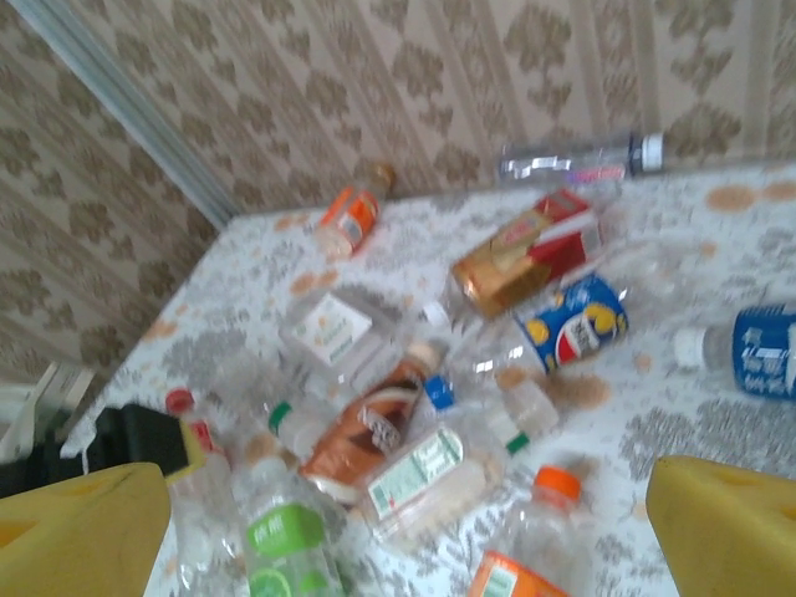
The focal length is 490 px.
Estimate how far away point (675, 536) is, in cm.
8.6
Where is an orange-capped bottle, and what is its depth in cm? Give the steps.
Position in the image: (350, 220)
Endpoints: (337, 196), (375, 222)
Span in the image = √((375 - 337)² + (222 - 196)²) = 46 px
True span ≈ 6.1 cm
Distance from the camera = focal length × true span / span in the image = 490 × 6.1 / 46 = 65.0 cm
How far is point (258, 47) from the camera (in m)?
0.623
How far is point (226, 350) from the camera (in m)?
0.646
